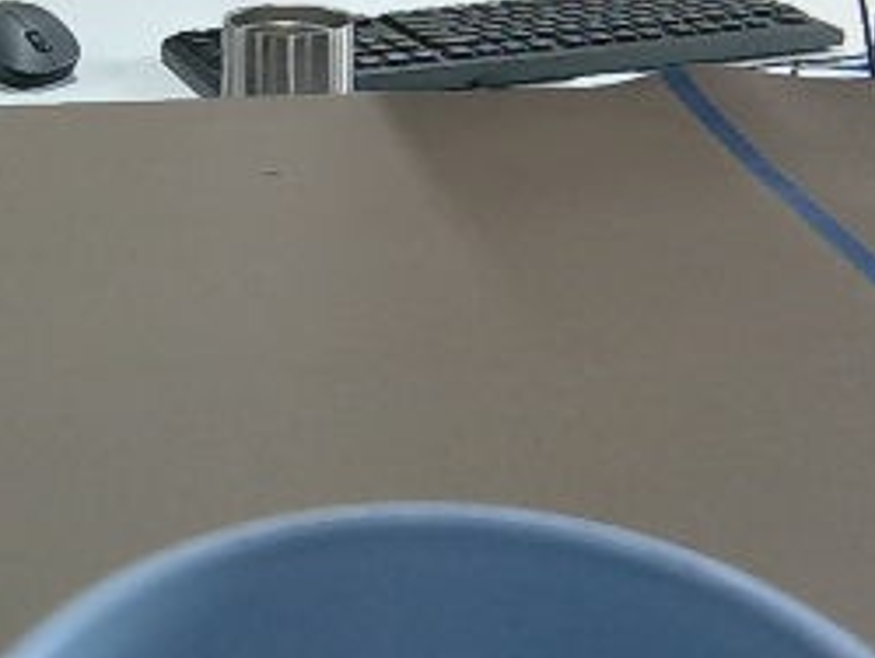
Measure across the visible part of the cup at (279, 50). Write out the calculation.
Physical span ≈ 5.6 cm
Edges: (222, 50), (351, 50)
Span in pixels = 351 - 222 = 129 px
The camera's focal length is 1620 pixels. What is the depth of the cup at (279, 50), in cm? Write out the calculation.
Depth = focal length × physical span / span in pixels = 1620 × 5.6 / 129 = 70.3 cm
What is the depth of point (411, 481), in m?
0.38
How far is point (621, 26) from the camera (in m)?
1.09
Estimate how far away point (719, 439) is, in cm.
39.5
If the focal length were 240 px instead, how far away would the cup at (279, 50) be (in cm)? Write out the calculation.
Depth = focal length × physical span / span in pixels = 240 × 5.6 / 129 = 10.4 cm
